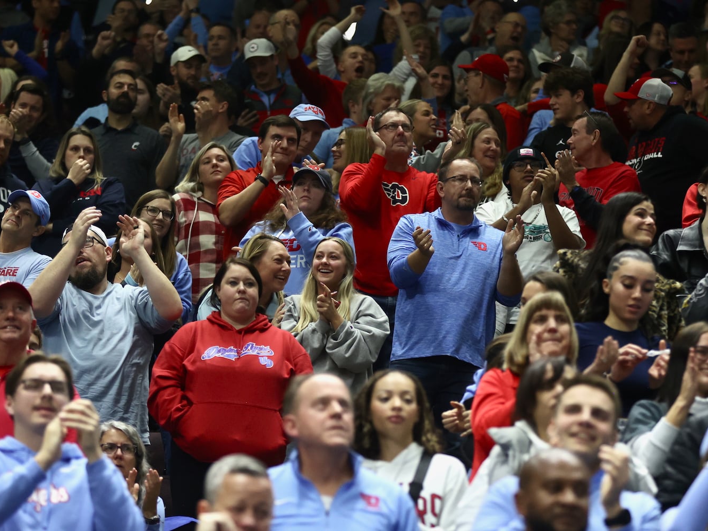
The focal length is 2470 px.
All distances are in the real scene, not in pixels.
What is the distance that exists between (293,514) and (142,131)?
1043 cm

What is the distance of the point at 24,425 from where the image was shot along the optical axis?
885cm

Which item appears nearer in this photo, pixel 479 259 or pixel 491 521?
pixel 491 521

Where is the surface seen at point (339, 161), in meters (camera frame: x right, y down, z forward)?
(-0.10, -0.70, 16.48)

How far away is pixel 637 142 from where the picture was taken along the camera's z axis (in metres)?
16.4

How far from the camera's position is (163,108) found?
19.9 m

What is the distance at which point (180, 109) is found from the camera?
65.9 ft

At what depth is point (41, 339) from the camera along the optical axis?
12.2m

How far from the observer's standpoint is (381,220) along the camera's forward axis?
48.8 feet

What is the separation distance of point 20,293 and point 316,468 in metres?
2.18

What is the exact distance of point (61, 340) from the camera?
41.4 ft

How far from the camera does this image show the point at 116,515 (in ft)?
28.3

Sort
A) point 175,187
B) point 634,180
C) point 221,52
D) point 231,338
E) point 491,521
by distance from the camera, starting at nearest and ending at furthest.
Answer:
point 491,521, point 231,338, point 634,180, point 175,187, point 221,52

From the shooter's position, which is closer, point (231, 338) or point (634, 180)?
point (231, 338)

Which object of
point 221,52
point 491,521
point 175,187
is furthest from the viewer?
point 221,52

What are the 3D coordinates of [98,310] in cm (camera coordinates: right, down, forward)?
(-133, 24, 1286)

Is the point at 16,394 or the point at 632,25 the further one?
the point at 632,25

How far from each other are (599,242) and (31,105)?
7.45m

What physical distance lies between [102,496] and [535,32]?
45.5 ft

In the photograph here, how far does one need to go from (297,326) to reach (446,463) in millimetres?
3536

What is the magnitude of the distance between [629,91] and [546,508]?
9.52 metres

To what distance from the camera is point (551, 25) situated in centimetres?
2072

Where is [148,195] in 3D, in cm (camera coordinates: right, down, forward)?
(-123, -42, 1475)
